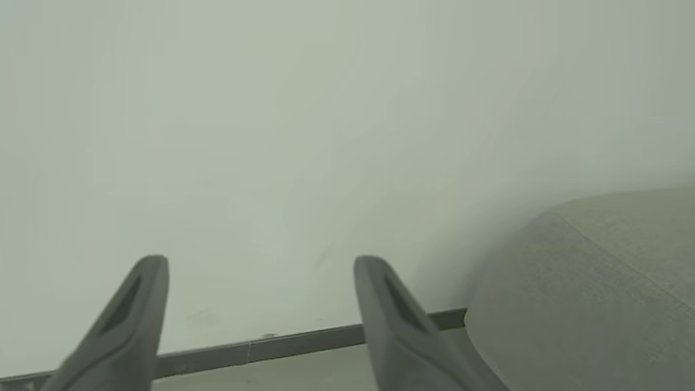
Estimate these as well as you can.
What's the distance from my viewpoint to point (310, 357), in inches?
28.3 inches.
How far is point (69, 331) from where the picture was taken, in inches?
22.3 inches.
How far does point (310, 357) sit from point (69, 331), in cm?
34.9 centimetres.
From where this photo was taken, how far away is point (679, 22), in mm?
678 millimetres.
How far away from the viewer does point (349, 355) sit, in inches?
29.3 inches.
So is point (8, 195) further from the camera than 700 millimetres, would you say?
No.
